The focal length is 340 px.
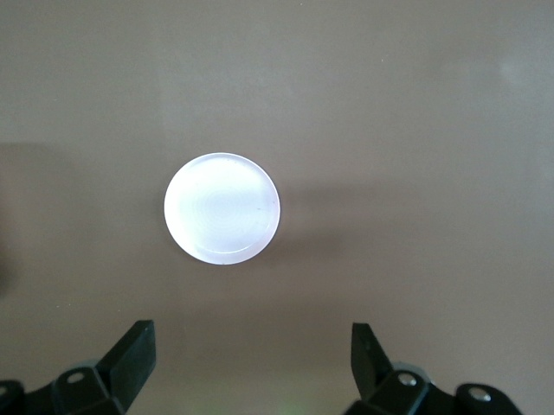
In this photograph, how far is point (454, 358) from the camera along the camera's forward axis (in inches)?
25.48

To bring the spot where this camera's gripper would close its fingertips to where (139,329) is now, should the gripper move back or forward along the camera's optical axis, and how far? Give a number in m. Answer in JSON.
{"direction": "back", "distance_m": 0.026}

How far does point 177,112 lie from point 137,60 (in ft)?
0.312

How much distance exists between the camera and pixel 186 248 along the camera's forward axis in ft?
1.807

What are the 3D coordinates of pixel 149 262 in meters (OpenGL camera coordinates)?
(-0.221, -0.091, -0.570)

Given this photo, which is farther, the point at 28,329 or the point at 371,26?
the point at 28,329

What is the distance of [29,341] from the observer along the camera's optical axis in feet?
1.937

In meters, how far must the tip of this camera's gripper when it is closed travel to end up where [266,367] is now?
0.520

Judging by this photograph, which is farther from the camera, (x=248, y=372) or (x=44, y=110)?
(x=248, y=372)

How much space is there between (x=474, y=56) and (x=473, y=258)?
344mm

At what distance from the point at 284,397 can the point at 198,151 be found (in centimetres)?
48.9

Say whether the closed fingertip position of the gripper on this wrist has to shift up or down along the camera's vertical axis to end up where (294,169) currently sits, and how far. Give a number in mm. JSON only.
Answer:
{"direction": "up", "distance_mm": 124}

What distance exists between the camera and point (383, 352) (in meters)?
0.122

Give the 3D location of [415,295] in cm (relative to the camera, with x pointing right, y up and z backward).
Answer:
(25.1, -15.8, -61.2)

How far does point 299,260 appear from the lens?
584 millimetres

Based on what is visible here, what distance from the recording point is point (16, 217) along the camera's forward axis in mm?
541

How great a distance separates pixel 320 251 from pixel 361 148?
0.613ft

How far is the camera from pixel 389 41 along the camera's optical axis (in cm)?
51.4

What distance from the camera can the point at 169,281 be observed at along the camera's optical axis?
57.9 centimetres

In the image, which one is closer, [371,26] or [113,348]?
[113,348]

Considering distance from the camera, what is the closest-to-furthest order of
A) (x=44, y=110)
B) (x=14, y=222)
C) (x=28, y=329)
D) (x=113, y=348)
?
(x=113, y=348), (x=44, y=110), (x=14, y=222), (x=28, y=329)

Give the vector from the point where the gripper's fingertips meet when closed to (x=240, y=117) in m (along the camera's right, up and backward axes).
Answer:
(-0.050, 0.204, -0.362)

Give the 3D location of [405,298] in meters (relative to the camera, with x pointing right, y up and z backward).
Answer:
(0.232, -0.164, -0.612)

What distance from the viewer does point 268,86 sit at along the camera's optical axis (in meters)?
0.518

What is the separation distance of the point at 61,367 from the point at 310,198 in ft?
1.785

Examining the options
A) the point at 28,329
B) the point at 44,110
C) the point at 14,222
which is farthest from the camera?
the point at 28,329

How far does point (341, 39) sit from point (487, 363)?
2.175 ft
